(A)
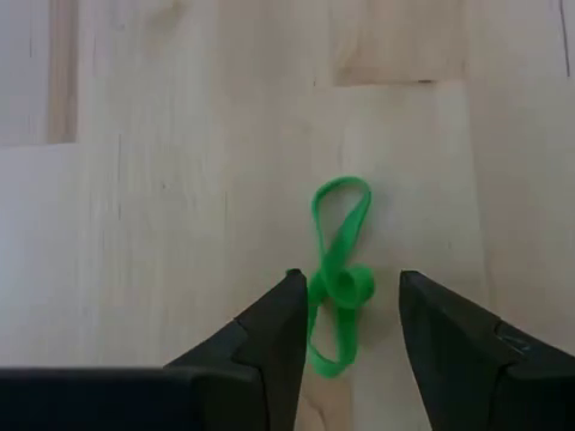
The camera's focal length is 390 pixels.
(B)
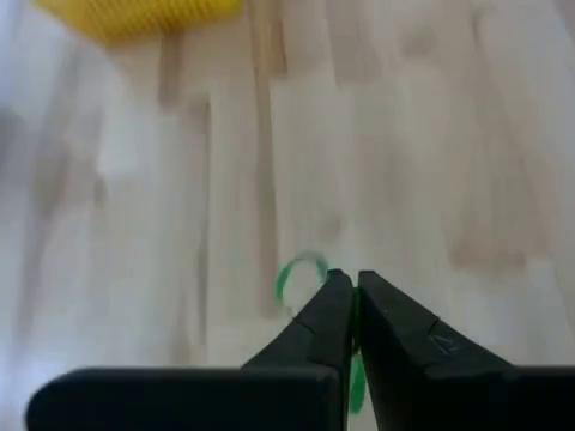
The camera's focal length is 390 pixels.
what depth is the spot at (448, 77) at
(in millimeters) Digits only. 218
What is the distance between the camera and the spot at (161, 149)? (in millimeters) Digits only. 270
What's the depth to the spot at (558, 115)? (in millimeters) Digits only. 189
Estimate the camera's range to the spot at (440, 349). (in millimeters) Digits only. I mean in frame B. 61
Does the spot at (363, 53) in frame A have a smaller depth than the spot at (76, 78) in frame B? yes
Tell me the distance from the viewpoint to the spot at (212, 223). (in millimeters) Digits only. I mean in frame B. 234
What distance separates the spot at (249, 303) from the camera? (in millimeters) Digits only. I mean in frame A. 121
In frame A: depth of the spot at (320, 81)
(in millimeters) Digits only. 128
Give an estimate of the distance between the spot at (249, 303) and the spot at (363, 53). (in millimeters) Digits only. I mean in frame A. 89
